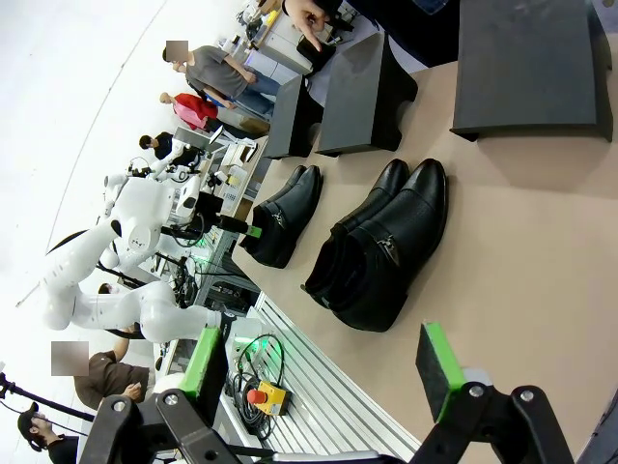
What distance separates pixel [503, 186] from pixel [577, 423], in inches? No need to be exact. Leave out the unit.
12
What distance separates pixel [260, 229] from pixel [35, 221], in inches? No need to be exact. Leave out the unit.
128
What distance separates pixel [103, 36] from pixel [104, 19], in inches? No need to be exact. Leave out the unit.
8
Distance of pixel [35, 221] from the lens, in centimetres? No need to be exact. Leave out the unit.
274
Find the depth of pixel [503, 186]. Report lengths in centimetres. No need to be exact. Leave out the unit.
41
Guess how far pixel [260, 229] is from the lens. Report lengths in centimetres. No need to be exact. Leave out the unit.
85
